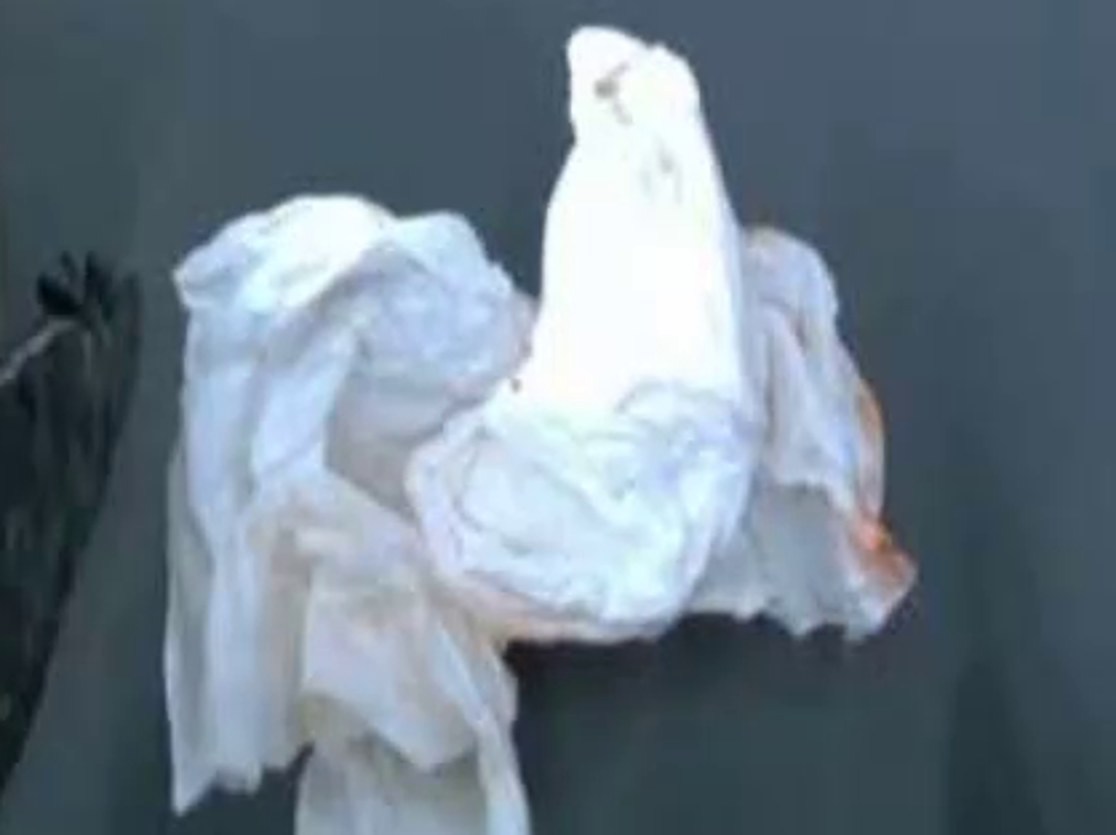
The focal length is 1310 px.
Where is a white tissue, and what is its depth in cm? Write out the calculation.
Position in the image: (425, 470)
Edge pixels: (170, 724), (826, 274)
Apparent span = sqrt((826 - 170)**2 + (724 - 274)**2) = 796 px
Real span ~ 6.9 cm
Distance from the camera = focal length * real span / apparent span = 1310 * 6.9 / 796 = 11.4 cm
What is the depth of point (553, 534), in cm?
11.0
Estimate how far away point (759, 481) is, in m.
0.12
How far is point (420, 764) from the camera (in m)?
0.10
